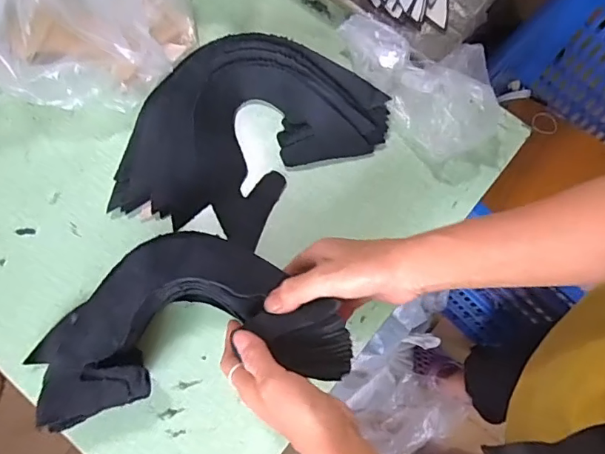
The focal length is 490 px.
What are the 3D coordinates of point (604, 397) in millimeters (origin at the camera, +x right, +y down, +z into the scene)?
(217, 122, 352)

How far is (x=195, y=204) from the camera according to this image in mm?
492

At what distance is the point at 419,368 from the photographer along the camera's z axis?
108.8 cm

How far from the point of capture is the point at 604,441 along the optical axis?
33.6cm

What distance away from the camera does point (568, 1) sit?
2.476ft

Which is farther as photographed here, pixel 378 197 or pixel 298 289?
pixel 378 197

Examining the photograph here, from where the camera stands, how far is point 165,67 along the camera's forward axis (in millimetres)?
477

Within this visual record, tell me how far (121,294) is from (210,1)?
0.348m

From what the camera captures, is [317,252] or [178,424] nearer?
[317,252]

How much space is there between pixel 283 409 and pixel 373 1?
38.9 centimetres

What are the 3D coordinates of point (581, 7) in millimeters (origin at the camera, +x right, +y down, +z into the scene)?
(428, -337, 754)

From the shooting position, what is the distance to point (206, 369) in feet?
1.519

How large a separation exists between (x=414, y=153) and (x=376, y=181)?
0.049m

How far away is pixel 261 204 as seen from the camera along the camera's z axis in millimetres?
500

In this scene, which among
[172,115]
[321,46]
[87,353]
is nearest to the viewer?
[87,353]

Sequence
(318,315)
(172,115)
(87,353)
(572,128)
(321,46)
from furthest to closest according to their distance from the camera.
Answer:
(572,128)
(321,46)
(172,115)
(87,353)
(318,315)

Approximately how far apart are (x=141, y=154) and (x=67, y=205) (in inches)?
3.80

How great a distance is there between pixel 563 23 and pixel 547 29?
0.086ft

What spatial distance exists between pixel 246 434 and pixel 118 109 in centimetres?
34.1

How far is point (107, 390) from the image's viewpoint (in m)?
0.409

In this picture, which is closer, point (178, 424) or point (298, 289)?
point (298, 289)

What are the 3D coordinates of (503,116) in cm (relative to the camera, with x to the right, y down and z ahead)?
(21.3, -11.6, 51.8)

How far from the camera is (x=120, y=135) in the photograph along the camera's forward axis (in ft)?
1.705
